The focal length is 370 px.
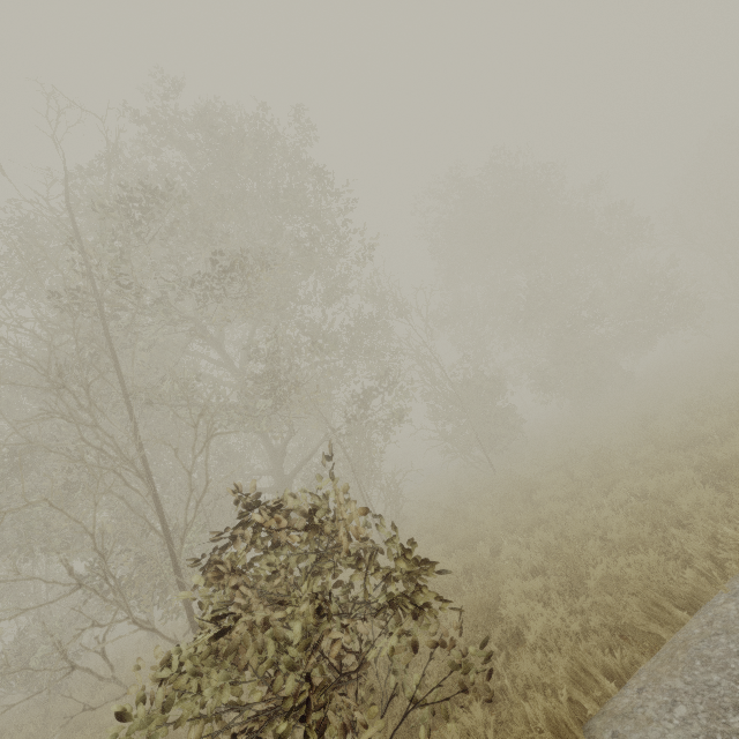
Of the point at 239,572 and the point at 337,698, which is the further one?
the point at 239,572

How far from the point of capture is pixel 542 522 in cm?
843

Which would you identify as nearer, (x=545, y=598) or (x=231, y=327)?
(x=545, y=598)

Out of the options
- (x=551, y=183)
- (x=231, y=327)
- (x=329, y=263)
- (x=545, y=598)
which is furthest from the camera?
(x=551, y=183)

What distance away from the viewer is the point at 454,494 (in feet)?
52.0

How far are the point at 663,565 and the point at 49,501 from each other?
8125 millimetres

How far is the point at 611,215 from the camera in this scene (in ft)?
80.6

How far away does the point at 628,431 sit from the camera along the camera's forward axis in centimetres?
1192

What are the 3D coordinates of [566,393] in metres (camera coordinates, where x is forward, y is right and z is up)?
(21.88, 11.66, -1.40)

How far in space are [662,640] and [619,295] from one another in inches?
1030

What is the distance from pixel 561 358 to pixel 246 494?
76.6ft

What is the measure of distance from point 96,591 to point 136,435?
115 inches

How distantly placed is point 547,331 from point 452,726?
841 inches

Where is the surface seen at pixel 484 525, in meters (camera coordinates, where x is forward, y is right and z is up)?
(9.34, 2.91, -3.96)

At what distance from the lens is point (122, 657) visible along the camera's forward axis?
1282 cm

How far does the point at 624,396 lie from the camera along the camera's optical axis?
21.2m

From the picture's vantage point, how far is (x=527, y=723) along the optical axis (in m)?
3.19

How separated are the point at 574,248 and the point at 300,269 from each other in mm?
20954

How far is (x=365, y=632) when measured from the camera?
3.24 m

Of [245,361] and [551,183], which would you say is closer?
[245,361]

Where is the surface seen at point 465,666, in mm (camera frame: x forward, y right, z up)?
(3623, 945, -2915)

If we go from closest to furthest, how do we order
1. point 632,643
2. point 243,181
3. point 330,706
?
1. point 330,706
2. point 632,643
3. point 243,181

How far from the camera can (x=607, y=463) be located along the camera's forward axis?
33.4ft
